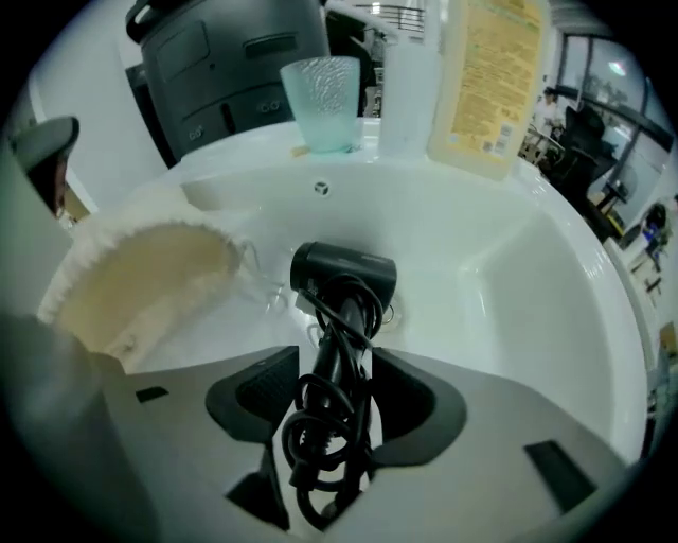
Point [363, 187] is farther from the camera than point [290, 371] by 7.1 cm.
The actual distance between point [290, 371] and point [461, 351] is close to 21.0 cm.
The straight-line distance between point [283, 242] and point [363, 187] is 13.9 cm.
